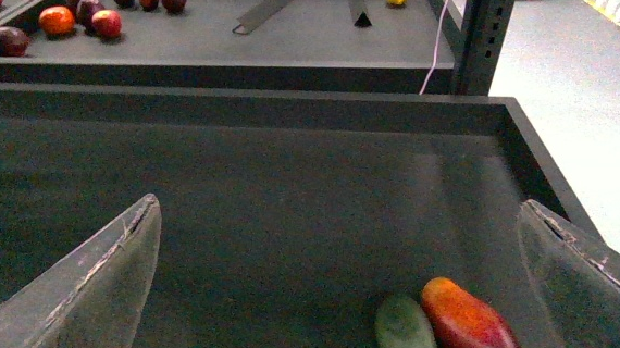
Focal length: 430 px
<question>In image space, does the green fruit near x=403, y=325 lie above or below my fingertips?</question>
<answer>below</answer>
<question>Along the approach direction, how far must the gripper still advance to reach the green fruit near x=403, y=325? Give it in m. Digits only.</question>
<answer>0.200</answer>
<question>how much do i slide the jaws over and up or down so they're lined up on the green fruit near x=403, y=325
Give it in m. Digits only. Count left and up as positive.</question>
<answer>-0.095, -0.339</answer>
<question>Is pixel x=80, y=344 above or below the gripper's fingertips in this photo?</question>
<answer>below</answer>
